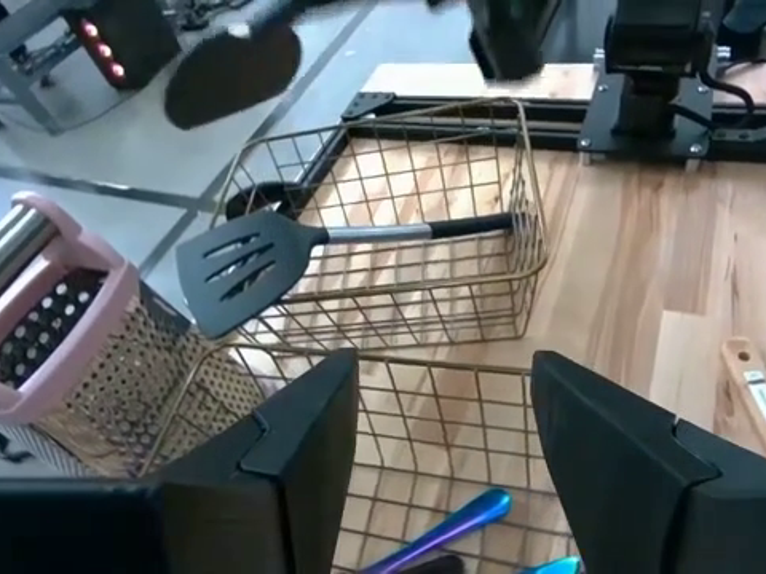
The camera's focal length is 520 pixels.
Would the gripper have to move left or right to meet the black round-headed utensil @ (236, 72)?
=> left
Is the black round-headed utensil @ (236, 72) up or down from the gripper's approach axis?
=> up
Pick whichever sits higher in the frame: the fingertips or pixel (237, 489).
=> the fingertips
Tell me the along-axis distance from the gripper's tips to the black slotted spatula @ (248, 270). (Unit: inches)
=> 11.6 in
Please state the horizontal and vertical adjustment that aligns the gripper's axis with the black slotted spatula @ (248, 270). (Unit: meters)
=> 0.130 m to the left; 0.069 m down
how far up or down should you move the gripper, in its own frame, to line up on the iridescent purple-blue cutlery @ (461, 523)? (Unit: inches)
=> 9.0 in down
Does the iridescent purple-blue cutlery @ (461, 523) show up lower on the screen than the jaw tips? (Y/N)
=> Y
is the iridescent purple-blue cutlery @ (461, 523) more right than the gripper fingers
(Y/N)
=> Y
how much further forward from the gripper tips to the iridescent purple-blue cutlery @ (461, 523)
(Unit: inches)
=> 7.7 in
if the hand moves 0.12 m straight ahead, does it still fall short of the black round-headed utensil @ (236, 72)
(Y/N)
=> Y
